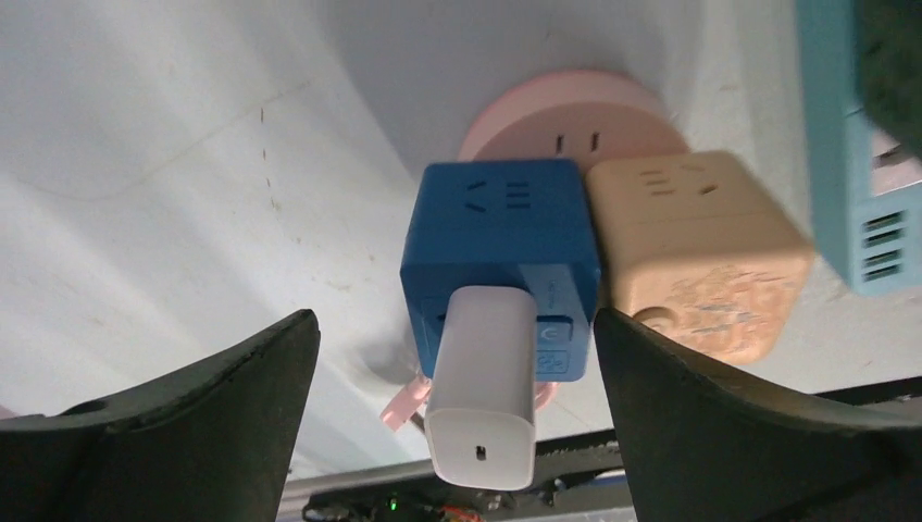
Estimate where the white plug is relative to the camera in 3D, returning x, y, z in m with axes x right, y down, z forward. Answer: 0.004, 0.033, 0.111
